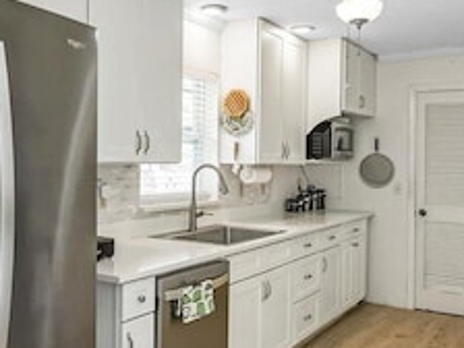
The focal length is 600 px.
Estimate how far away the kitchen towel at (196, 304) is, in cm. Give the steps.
Opposite edges: (212, 281), (182, 323)
True size: about 25.3 cm
Apparent size = sqrt((212 - 182)^2 + (323 - 281)^2) = 52 px
Depth = focal length * true size / apparent size = 600 * 25.3 / 52 = 291.9 cm
